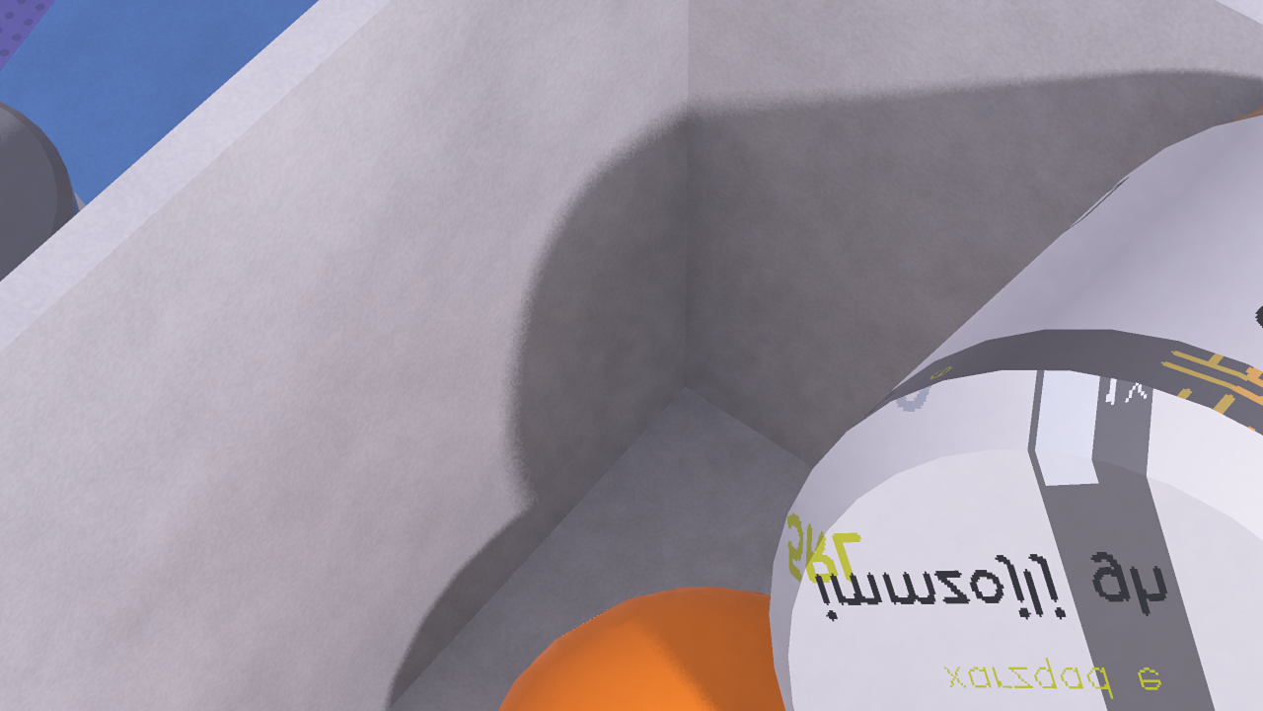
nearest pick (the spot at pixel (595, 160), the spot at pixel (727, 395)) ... the spot at pixel (595, 160)
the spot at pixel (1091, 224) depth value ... 30.3 centimeters
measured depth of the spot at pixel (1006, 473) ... 25.9 centimeters
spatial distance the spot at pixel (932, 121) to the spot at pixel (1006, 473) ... 14.2 centimeters
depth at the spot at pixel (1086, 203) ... 38.3 centimeters
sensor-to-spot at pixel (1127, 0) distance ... 34.7 centimeters
